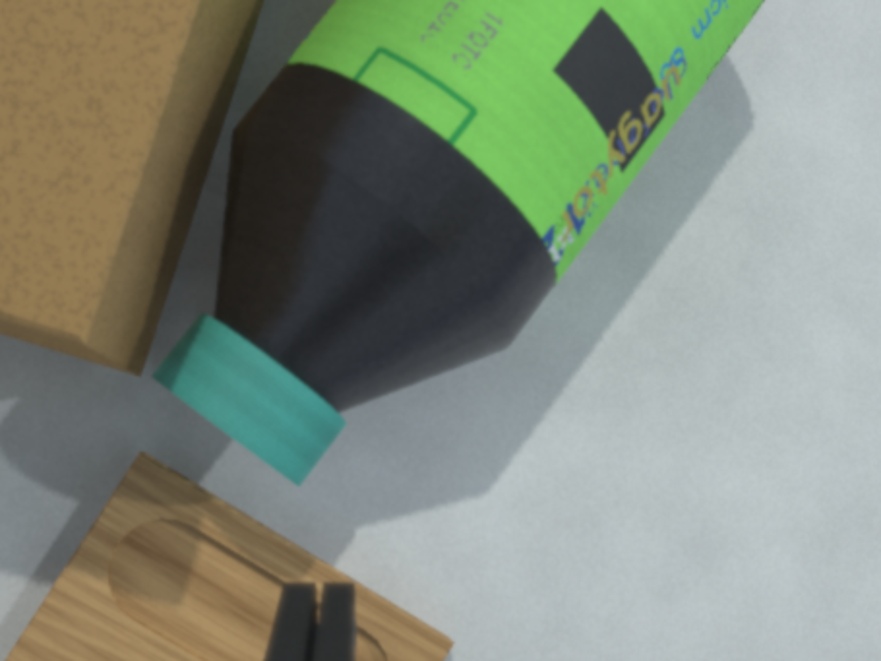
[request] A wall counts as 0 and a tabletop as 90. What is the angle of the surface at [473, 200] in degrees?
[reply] 74
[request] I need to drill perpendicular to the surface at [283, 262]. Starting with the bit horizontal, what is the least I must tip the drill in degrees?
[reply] 51
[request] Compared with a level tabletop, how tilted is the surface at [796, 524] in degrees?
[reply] 0
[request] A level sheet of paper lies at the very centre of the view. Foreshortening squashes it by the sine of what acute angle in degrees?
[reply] 79
